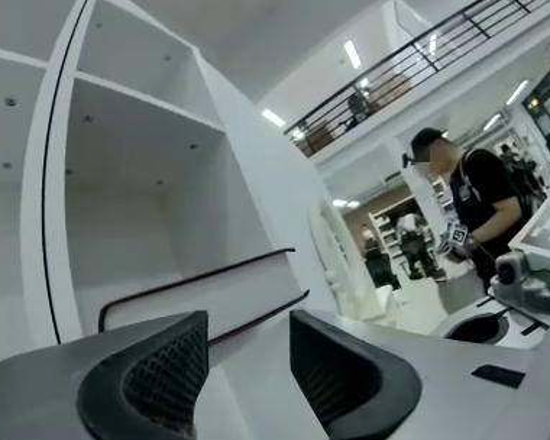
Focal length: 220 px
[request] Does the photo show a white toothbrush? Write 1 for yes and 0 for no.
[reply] 0
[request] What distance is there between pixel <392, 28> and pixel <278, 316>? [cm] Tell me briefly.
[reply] Estimated: 600.0 cm.
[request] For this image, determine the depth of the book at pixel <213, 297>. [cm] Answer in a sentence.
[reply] The book at pixel <213, 297> sits about 14.6 cm away.
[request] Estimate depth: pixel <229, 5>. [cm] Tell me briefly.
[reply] About 258.9 cm from the camera.
